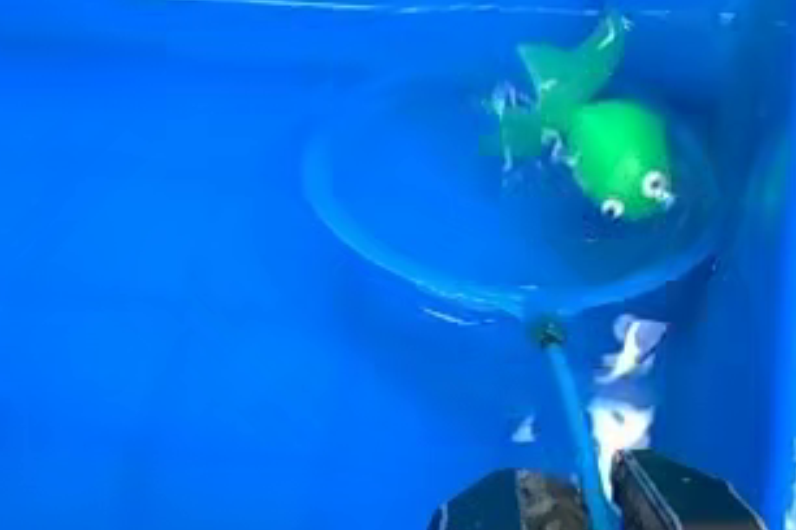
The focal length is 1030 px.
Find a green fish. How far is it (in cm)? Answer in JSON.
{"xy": [604, 146], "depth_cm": 17.7}
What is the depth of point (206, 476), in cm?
18.1
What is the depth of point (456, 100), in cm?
19.8
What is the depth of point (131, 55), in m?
0.21
